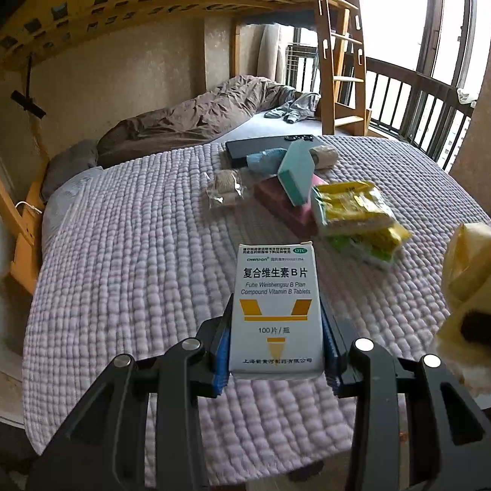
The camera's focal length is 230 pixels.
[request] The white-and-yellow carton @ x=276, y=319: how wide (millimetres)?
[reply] The true width of the white-and-yellow carton @ x=276, y=319 is 36 millimetres.
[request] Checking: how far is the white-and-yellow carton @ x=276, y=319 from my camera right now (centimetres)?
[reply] From the lens, the white-and-yellow carton @ x=276, y=319 is about 9.0 centimetres away.
